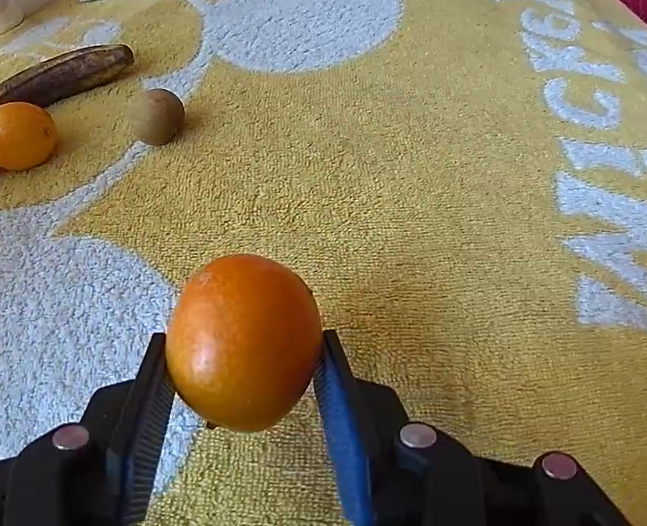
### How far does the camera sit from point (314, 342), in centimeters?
Approximately 10.7 cm.

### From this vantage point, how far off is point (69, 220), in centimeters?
19.3 cm from the camera.

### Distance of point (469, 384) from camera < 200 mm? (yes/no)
yes

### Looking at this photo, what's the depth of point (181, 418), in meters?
It's roughly 0.139 m from the lens.

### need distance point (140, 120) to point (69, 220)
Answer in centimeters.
Roughly 5.8 cm in a straight line.

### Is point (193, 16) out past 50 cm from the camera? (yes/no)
no

